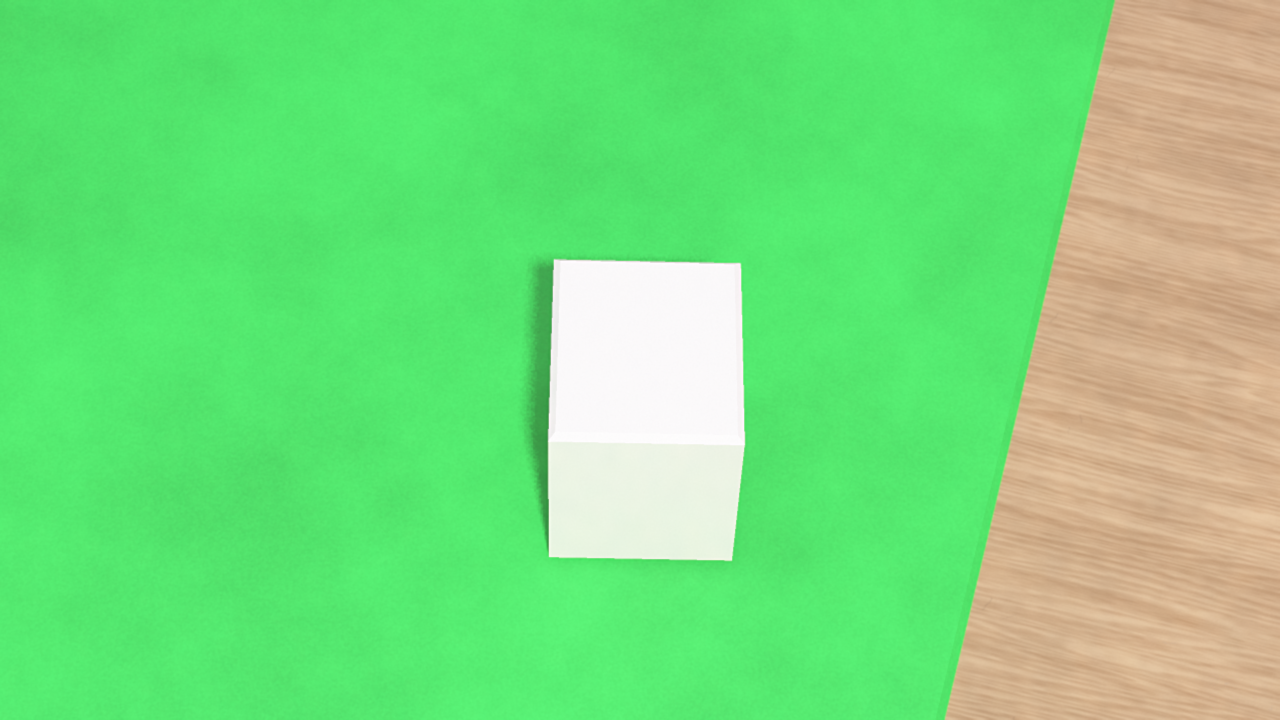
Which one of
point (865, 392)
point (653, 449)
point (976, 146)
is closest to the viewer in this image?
point (653, 449)

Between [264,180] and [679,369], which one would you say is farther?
[264,180]

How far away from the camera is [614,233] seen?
0.606 m

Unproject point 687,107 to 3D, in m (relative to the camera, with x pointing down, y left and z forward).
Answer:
(-0.063, -0.012, 0.630)

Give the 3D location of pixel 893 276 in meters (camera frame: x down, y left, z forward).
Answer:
(-0.020, -0.060, 0.601)

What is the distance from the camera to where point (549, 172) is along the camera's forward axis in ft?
2.023

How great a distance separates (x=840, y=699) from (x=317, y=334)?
15.0 centimetres

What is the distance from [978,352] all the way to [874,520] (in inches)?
2.10

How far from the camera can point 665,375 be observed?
0.523m

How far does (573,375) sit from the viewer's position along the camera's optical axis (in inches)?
20.57

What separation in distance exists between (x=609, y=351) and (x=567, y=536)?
0.149ft

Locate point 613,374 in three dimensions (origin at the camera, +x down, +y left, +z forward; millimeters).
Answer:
(3, 5, 523)

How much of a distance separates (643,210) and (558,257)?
25 mm

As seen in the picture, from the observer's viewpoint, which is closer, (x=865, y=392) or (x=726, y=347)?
(x=726, y=347)

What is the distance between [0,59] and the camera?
633 millimetres

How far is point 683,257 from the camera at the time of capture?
1.978 feet

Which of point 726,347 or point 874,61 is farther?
point 874,61

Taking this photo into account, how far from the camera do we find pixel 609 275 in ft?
1.763

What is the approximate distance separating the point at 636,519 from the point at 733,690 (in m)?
0.042

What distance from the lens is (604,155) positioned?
0.620m

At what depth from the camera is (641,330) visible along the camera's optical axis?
52.9 cm

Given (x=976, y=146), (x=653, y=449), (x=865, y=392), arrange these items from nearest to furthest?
(x=653, y=449), (x=865, y=392), (x=976, y=146)

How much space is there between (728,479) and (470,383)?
81 mm
